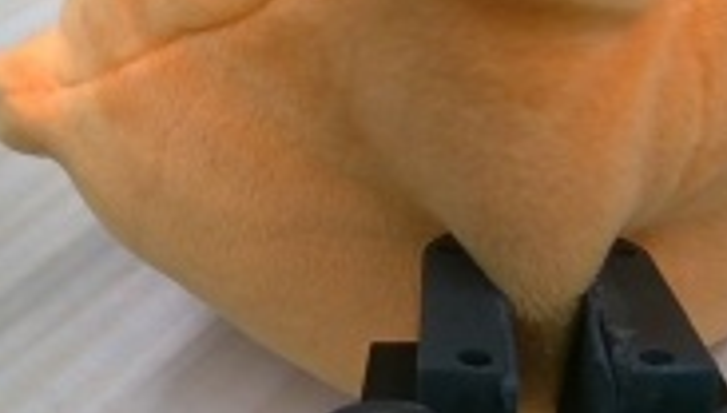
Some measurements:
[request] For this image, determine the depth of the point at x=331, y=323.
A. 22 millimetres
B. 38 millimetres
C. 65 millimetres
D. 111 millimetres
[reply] D.
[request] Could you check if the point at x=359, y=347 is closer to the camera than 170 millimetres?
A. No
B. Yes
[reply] B.
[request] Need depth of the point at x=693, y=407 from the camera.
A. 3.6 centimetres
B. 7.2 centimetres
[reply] B.
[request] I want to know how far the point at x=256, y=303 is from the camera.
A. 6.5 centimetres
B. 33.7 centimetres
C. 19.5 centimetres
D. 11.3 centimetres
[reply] D.
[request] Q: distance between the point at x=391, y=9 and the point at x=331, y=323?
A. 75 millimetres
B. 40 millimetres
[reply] B.
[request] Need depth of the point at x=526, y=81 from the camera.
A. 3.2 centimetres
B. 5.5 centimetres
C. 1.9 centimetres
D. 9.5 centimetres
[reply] D.
